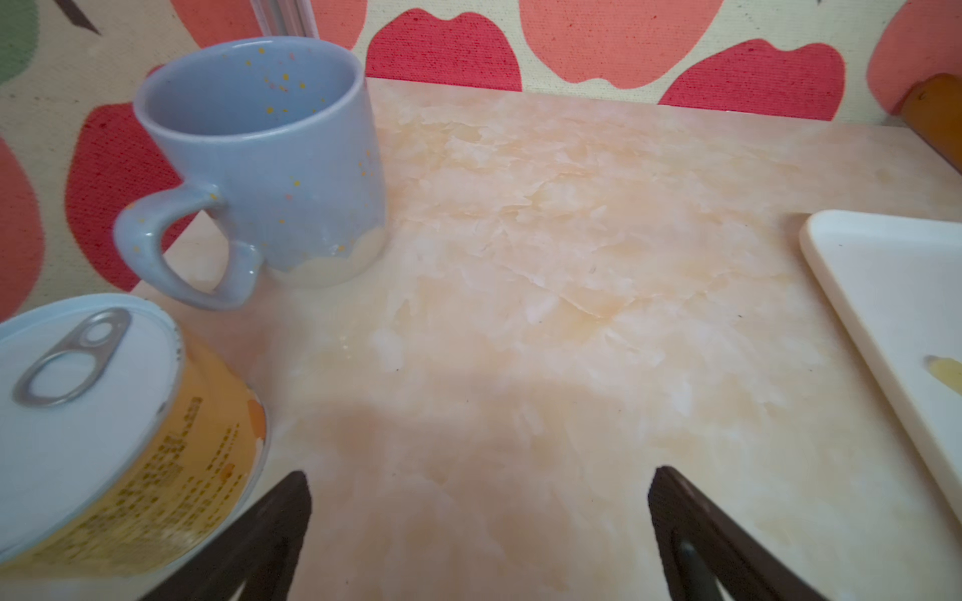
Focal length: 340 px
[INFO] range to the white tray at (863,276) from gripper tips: 282 mm
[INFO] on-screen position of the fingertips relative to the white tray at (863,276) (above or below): below
